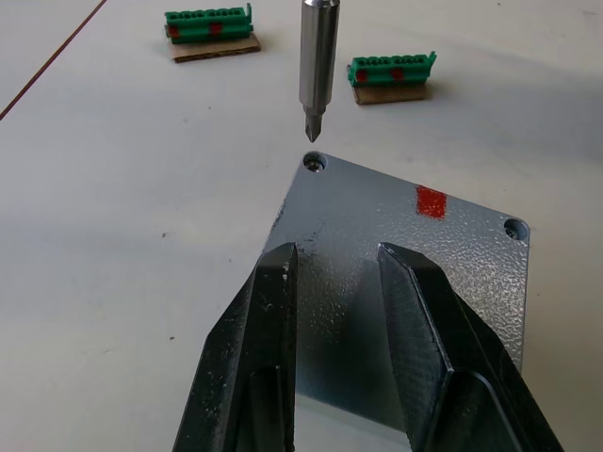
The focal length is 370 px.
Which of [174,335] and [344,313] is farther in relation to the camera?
[174,335]

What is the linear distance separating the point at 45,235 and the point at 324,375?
13.1 cm

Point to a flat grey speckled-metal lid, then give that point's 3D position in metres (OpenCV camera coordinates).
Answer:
(350,273), at (0.013, 0.013, 0.102)

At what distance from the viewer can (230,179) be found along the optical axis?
0.570ft

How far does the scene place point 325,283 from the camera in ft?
0.33

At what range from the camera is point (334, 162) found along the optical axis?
117 millimetres

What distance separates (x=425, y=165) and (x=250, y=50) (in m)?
0.12

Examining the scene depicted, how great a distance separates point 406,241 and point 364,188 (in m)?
0.02

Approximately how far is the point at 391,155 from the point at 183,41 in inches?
5.17

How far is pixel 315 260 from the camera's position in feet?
0.34

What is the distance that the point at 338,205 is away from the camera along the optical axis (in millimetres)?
111

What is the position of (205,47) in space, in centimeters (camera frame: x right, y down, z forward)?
(-5.4, -10.0, 20.7)

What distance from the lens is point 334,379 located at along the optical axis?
8.9 cm

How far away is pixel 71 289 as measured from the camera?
0.467ft

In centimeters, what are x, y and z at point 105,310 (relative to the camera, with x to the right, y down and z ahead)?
(-7.5, 3.2, 14.0)

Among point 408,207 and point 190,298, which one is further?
point 190,298

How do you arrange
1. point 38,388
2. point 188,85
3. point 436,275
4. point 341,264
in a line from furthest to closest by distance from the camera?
point 188,85 > point 38,388 > point 341,264 > point 436,275

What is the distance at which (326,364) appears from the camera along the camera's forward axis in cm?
9.0
